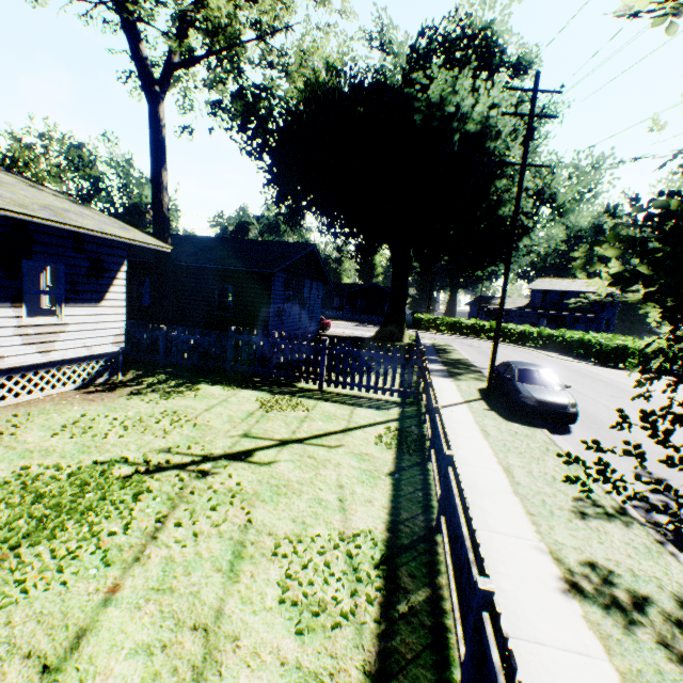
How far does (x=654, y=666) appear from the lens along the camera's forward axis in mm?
3416

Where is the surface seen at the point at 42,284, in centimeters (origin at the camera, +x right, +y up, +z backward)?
(-1033, 197, -1178)

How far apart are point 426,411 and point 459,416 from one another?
148 cm

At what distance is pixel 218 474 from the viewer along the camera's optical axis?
249 inches

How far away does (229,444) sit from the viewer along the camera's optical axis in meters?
7.57

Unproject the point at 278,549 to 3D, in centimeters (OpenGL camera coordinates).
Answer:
(-86, -281, -462)

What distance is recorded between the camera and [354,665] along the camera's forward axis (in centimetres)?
325

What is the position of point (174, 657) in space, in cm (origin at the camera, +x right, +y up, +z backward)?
(-154, -292, -316)

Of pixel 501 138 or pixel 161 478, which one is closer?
pixel 161 478

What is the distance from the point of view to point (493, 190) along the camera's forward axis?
23.4 meters

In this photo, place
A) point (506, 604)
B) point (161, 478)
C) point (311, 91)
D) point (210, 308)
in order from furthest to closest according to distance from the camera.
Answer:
point (311, 91) > point (210, 308) > point (161, 478) > point (506, 604)

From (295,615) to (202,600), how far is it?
1040 millimetres

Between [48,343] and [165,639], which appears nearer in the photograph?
[165,639]

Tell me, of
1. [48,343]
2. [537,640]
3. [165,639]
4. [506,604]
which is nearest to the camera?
[165,639]

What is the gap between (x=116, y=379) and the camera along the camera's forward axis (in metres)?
11.3

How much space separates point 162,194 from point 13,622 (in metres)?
15.4

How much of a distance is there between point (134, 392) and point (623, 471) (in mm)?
13377

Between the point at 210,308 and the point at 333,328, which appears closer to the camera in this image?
the point at 210,308

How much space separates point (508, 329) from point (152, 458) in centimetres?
4419

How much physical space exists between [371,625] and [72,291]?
10812mm

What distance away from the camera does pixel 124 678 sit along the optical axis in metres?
2.96

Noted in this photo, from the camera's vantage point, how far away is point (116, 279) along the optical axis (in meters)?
11.0

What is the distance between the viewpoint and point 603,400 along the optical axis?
15578 millimetres
